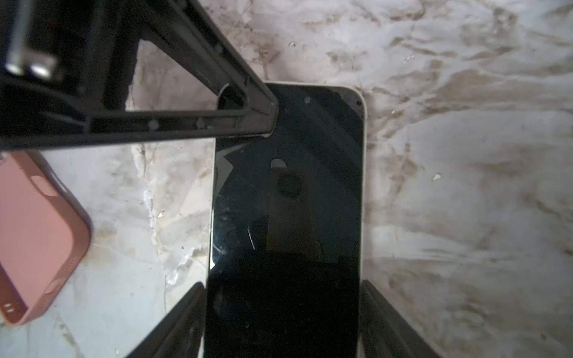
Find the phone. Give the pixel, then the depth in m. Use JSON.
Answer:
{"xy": [288, 201], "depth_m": 0.100}

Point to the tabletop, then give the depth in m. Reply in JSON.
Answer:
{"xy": [465, 186], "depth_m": 0.094}

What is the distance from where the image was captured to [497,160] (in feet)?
0.30

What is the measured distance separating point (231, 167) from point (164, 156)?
0.06 meters

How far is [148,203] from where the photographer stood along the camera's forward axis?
12.7 centimetres

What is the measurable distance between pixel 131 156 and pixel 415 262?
176 millimetres

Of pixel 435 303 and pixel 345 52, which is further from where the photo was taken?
pixel 345 52

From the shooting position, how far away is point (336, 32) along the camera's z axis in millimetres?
115

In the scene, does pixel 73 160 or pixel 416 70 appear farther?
pixel 73 160

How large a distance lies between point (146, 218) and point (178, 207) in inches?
0.94

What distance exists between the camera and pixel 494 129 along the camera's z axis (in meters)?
0.09

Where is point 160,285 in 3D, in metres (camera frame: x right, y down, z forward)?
(-0.073, 0.060, 0.120)

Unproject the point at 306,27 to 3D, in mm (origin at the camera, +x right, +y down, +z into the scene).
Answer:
(14, -83, 119)

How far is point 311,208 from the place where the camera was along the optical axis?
9.9 cm

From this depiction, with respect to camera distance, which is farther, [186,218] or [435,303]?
[186,218]

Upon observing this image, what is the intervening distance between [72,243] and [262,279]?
125mm

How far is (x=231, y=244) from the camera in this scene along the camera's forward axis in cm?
10.0

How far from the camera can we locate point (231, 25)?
130 millimetres

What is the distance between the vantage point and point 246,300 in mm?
97
